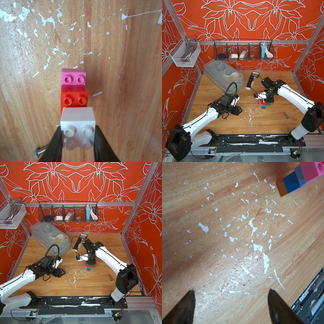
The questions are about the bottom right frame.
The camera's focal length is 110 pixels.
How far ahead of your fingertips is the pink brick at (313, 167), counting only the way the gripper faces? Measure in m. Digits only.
0.114
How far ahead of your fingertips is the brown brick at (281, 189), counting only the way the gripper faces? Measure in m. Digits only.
0.197
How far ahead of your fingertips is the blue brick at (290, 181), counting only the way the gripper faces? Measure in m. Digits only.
0.174
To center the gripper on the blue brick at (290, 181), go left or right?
right
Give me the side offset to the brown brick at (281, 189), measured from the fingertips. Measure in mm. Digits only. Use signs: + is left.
-116
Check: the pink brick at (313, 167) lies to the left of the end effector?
No
